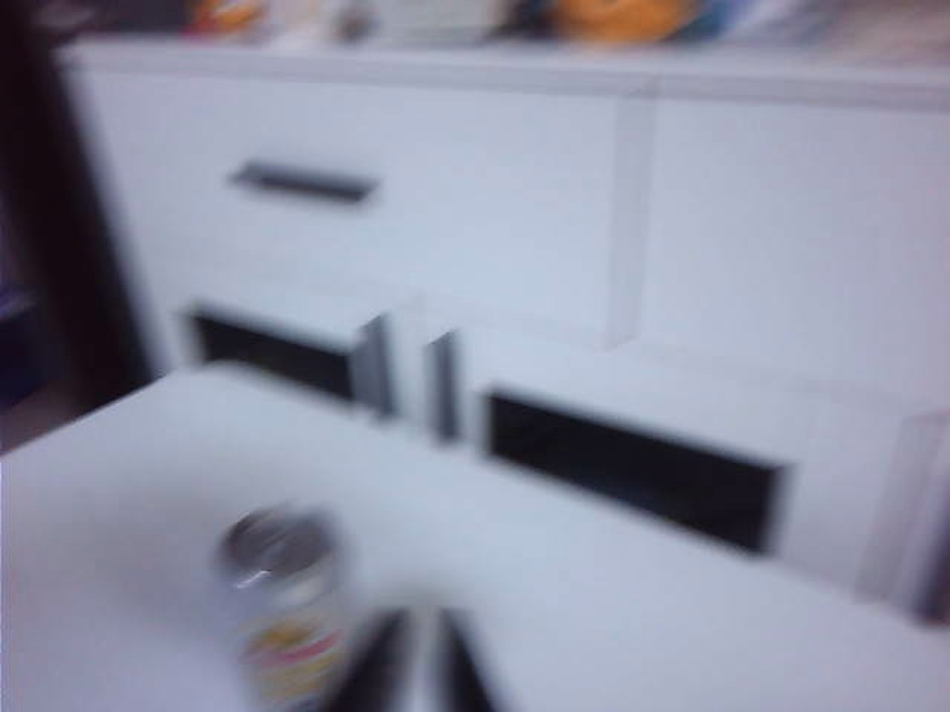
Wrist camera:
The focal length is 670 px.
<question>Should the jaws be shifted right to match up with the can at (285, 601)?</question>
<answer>Nope</answer>
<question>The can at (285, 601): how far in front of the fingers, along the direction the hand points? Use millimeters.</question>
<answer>~142 millimeters</answer>
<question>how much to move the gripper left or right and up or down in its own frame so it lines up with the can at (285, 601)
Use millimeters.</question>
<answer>85 millimeters left, 178 millimeters down</answer>
